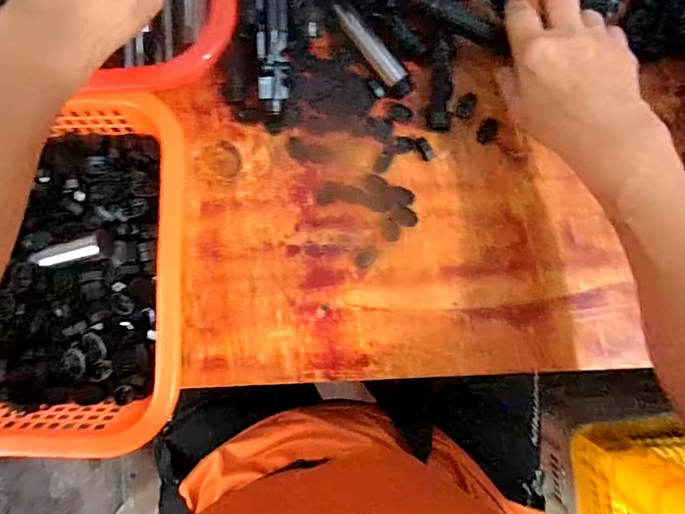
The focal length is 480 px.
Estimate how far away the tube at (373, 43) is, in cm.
41.1
